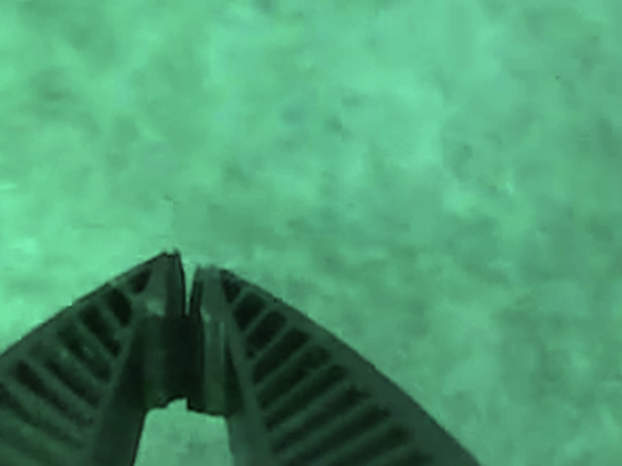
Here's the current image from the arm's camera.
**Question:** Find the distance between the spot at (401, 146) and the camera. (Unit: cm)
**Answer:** 14.7cm

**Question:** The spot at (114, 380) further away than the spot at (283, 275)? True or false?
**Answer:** False

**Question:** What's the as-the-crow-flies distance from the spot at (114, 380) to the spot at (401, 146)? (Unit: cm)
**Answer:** 6.2cm

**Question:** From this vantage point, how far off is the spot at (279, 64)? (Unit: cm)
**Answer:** 14.2cm

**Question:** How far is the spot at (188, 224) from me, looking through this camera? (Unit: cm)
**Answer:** 14.1cm

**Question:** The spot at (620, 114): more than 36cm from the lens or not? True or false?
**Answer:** False

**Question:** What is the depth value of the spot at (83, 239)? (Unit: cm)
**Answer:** 13.7cm

